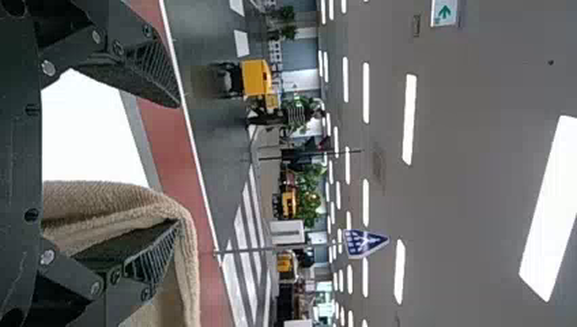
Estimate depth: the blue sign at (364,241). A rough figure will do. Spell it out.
Three hundred thirty-three centimetres.
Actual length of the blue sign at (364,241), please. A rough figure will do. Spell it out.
Forty-eight centimetres.
